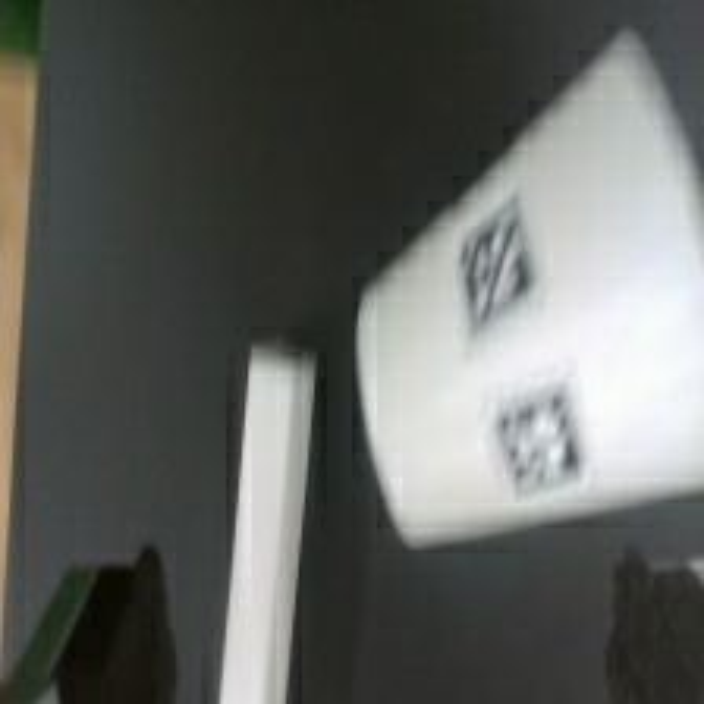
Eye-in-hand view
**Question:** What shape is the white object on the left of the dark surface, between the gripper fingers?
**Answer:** It is a long, straight, narrow bar.

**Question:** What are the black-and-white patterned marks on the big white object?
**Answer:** Square printed marker codes

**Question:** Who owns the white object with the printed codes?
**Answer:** Can't tell from the photo.

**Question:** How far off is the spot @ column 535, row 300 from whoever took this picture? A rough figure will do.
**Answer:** 146 millimeters

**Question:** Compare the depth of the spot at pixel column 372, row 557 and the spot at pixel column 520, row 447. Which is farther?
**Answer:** the spot at pixel column 372, row 557

